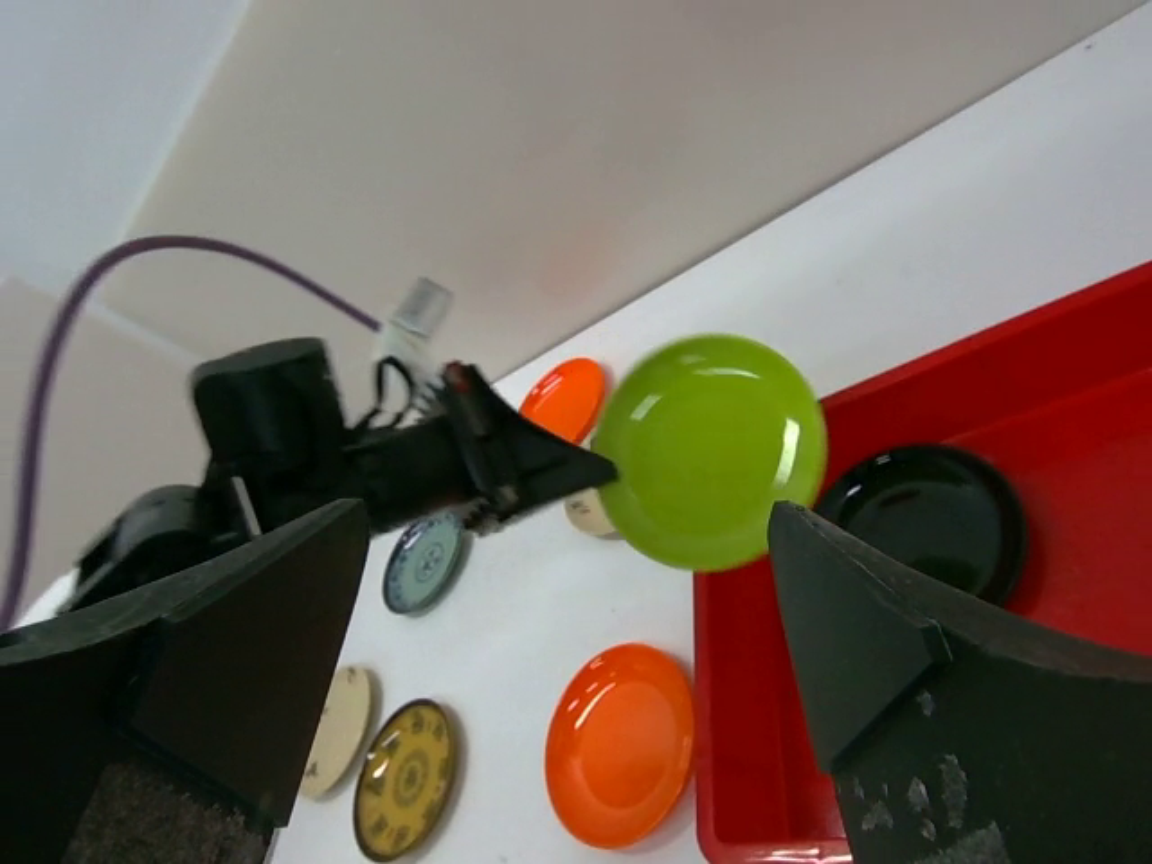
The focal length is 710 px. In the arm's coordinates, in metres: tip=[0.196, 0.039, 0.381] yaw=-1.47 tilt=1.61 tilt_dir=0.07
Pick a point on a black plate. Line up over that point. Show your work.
Black plate: at (929, 504)
Where the gripper would land: (1072, 844)
Offset right in the image ~ -0.003 m
Offset up in the image ~ 0.203 m
Image right, in the arm's axes = (cos(yaw), sin(yaw)) = (cos(-1.47), sin(-1.47)) = (0.101, -0.995)
Image up, in the arm's axes = (-sin(yaw), cos(yaw)) = (0.995, 0.101)
Move = offset right * image right + offset up * image up = -0.003 * (0.101, -0.995) + 0.203 * (0.995, 0.101) = (0.202, 0.023) m
New position = tip + move = (0.196, 0.039) + (0.202, 0.023) = (0.398, 0.062) m
Length of the move = sqrt(0.202**2 + 0.023**2) = 0.203 m
Lined up already (within 0.02 m)? 0.203 >= 0.02, so no
